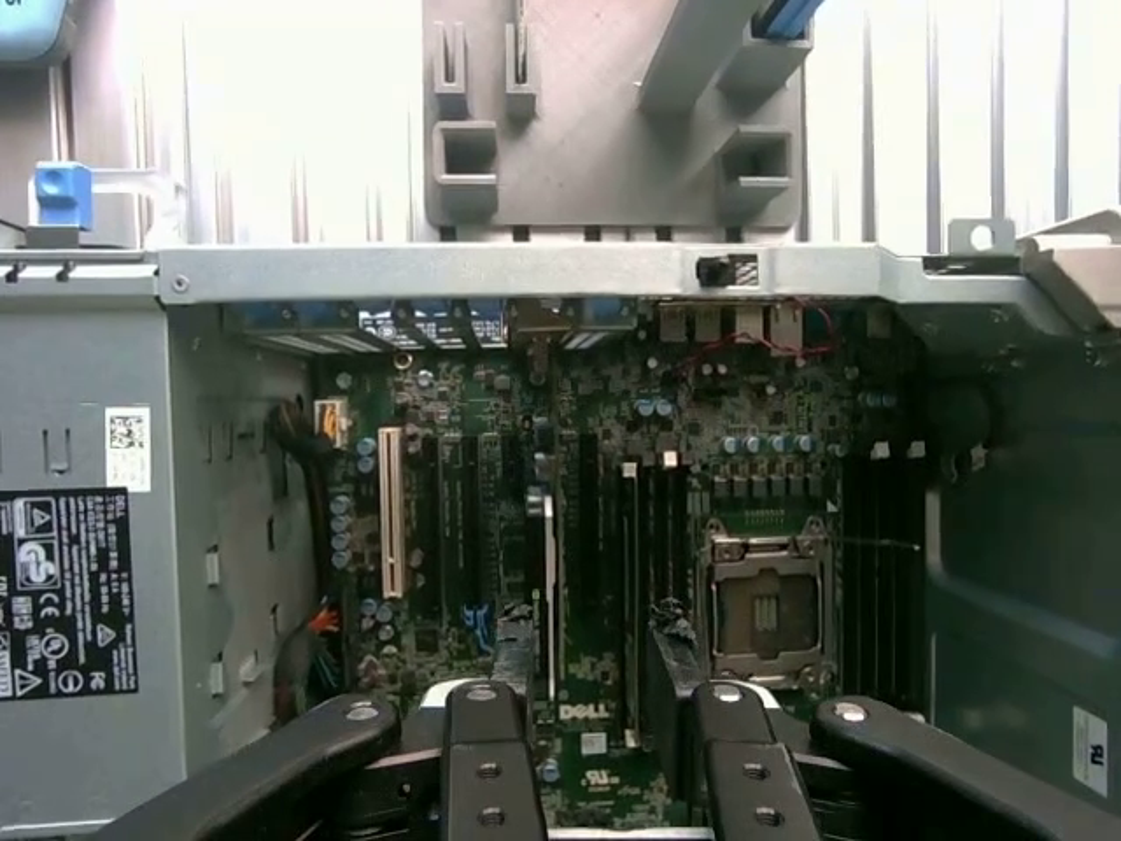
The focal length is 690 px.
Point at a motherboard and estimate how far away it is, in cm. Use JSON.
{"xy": [573, 482], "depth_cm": 36.4}
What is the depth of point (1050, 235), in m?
0.257
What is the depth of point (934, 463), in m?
0.370
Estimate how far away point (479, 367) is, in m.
0.361
